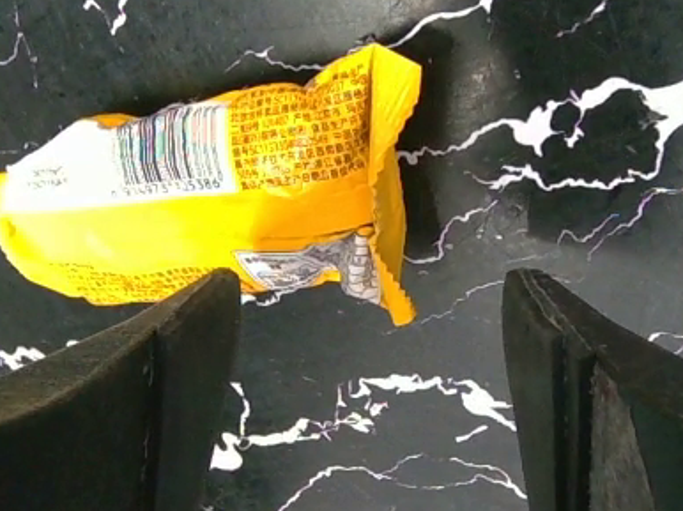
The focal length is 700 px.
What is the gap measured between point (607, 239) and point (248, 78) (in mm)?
93

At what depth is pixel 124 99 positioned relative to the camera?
0.604 ft

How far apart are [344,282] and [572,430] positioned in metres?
0.076

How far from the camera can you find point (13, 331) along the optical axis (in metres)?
0.251

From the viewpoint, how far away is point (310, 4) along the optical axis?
152mm

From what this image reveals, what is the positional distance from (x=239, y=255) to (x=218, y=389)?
37 mm

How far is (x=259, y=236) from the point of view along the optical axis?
0.156 metres

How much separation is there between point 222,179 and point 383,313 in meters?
0.062

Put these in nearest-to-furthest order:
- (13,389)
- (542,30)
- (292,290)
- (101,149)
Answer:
(13,389) → (542,30) → (101,149) → (292,290)

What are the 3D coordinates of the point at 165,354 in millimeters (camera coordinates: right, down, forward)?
(-25, 14, 104)

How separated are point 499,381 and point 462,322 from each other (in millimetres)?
20

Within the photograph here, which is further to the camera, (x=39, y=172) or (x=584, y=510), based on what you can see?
(x=39, y=172)

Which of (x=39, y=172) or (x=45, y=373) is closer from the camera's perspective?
(x=45, y=373)

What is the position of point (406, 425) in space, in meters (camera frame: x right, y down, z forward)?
(0.019, 0.049, 0.206)

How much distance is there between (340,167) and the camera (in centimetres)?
14.1

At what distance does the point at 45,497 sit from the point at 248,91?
0.096m

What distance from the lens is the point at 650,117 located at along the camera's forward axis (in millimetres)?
137

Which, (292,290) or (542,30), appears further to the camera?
(292,290)

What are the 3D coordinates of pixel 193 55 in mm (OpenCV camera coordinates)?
(-36, -49, 170)

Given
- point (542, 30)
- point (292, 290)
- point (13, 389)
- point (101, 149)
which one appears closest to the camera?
point (13, 389)

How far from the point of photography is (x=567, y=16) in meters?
0.133

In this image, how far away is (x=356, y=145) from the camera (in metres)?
0.141

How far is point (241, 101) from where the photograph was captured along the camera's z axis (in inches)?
5.76
